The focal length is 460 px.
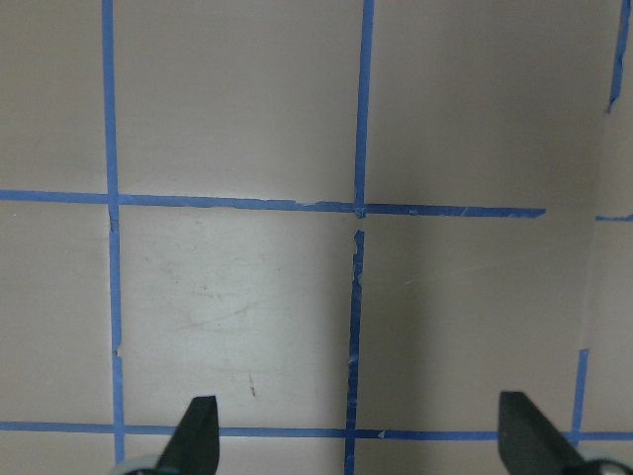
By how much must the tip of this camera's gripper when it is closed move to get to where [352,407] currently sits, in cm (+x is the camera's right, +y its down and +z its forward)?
(2.3, 12.1, 32.7)

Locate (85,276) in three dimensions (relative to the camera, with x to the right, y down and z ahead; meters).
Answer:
(-0.235, 0.037, 0.462)

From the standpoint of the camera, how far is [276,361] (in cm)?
47.9

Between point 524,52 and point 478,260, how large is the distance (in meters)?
0.204

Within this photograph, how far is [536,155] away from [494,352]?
0.673ft

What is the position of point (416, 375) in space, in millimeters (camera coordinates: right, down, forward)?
(103, 143, 483)

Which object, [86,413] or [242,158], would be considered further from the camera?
[86,413]

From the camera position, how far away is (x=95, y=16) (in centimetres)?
42.5

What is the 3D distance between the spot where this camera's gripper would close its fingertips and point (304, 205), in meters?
0.309

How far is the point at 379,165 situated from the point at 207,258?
195 millimetres

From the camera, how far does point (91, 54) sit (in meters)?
0.430

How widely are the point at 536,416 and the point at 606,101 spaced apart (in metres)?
0.425

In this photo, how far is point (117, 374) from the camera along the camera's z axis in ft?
1.569

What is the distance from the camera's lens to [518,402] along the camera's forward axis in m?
0.135

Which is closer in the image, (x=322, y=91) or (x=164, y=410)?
(x=322, y=91)

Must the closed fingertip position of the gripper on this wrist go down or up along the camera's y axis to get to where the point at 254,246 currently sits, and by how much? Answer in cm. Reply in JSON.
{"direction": "up", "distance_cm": 5.0}

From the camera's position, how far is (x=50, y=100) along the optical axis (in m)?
0.435

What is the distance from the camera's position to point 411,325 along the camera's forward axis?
18.67 inches

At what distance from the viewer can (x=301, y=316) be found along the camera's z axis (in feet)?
1.547

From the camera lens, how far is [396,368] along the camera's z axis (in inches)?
18.96

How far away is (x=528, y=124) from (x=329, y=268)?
9.43 inches

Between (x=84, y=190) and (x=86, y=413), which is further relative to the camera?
(x=86, y=413)

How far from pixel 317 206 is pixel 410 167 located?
9.9 centimetres

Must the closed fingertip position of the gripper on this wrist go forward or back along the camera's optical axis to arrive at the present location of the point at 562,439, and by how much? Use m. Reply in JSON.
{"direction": "back", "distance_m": 0.046}

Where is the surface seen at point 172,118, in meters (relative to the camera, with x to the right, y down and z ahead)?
(-0.140, -0.116, 0.439)
